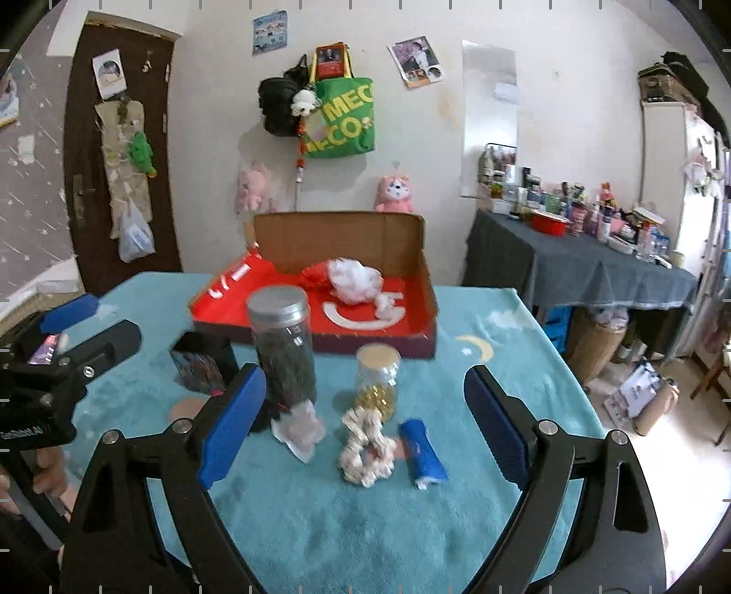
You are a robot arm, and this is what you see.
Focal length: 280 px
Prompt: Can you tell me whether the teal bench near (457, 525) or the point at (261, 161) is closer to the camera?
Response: The teal bench near (457, 525)

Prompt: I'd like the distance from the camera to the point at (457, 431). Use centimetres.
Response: 25.2cm

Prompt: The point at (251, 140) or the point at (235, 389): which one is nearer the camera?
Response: The point at (235, 389)

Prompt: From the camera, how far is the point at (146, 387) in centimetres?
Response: 27.8cm

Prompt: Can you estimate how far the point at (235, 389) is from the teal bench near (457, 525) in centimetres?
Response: 20.8cm

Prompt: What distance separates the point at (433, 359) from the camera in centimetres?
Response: 36.1cm

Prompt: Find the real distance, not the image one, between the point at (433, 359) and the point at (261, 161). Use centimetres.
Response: 141.1cm

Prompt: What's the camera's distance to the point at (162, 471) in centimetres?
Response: 4.7cm

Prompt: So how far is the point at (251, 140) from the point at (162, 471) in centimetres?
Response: 161.3cm

